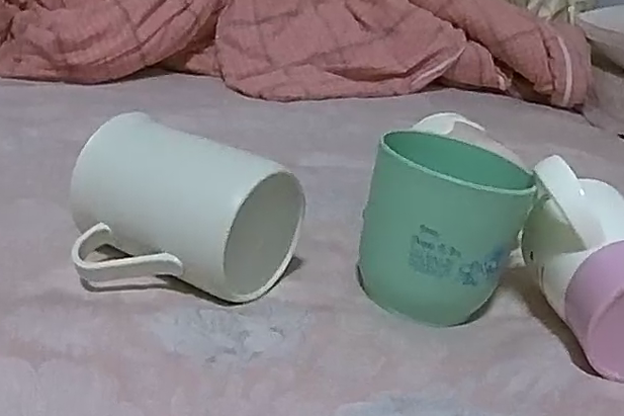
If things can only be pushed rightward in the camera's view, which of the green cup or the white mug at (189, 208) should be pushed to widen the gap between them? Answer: the green cup
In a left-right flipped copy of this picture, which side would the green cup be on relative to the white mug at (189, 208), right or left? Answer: left
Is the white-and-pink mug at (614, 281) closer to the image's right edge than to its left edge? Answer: yes
